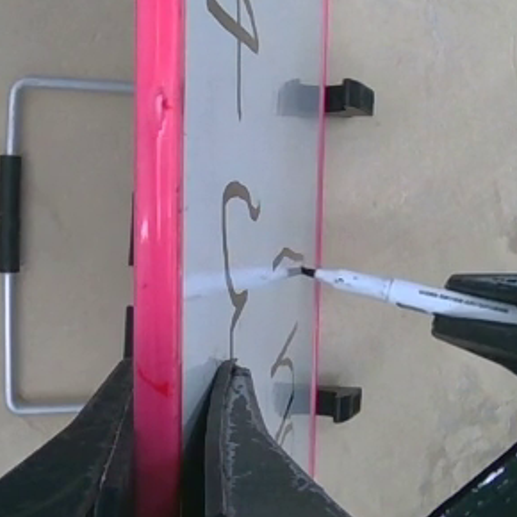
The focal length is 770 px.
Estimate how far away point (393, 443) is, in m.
0.42
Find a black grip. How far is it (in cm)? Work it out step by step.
Position in the image: (6, 157)
Endpoints: (8, 155), (8, 271)
Size in the image = 271 - 155 = 116 px
Actual size ~ 5.2 cm
Distance = focal length * actual size / size in the image = 770 * 5.2 / 116 = 34.5 cm
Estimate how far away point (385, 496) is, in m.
0.42
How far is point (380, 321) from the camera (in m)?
0.41
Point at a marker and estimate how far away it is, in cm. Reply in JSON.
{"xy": [416, 298], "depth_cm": 27.8}
